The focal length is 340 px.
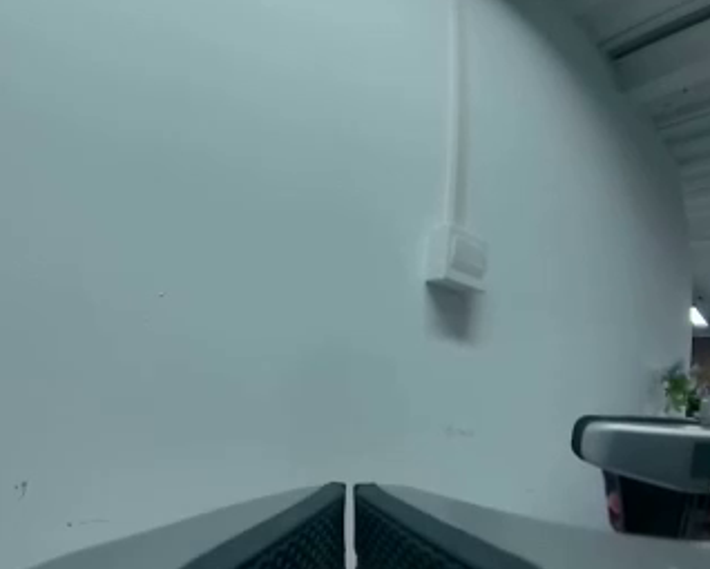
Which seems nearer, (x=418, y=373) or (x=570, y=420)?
(x=418, y=373)

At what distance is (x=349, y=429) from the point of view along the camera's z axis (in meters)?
0.418

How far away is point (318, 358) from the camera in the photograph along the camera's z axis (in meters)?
0.411

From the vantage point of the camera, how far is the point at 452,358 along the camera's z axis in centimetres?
51.6

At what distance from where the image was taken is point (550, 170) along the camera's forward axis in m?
0.735

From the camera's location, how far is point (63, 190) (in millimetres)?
294

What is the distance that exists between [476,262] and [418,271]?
0.089m

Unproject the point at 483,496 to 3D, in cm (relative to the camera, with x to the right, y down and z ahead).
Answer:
(24.1, 38.2, 52.5)

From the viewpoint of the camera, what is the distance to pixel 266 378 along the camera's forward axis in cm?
37.7

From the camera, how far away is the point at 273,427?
372 mm

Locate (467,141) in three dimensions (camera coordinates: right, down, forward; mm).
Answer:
(208, -266, 596)

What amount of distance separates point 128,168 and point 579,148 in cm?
105.1

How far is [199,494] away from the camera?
0.319 metres

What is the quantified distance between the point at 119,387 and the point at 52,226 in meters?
0.190

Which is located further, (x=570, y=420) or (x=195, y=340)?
(x=570, y=420)

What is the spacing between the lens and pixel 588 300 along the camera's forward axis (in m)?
0.764

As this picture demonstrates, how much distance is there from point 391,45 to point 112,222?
0.531 metres

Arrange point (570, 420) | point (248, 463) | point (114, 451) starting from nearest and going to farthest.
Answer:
point (114, 451), point (248, 463), point (570, 420)

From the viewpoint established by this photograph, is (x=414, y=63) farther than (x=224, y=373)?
Yes

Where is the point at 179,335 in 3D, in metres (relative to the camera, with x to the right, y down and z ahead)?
(-0.192, 0.053, 0.337)

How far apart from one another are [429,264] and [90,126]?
0.480 meters

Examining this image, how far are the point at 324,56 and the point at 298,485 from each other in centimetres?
61.2

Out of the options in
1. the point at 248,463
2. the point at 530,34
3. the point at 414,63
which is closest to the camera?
the point at 248,463
